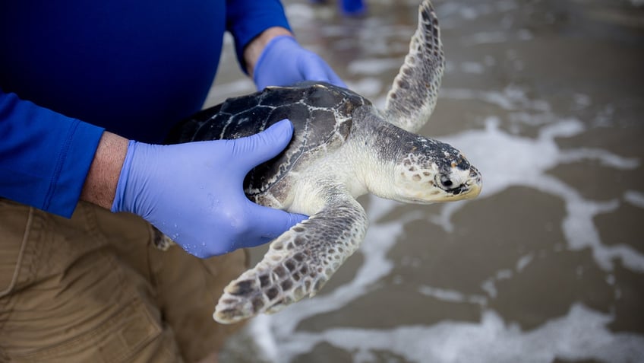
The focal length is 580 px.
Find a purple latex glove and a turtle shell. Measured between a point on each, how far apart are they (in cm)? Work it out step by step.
Purple latex glove: pixel (204, 192), depth ≈ 53.7 cm
Turtle shell: pixel (271, 108), depth ≈ 61.2 cm
Gap across the image ≈ 10.3 cm
Depth gap = 61.2 − 53.7 = 7.5 cm
Straight-line distance = √(gap across the image² + depth gap²) = √(10.3² + 7.5²) = 12.7 cm
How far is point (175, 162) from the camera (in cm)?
53.6
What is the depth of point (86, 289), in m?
0.544
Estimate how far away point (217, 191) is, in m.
0.540
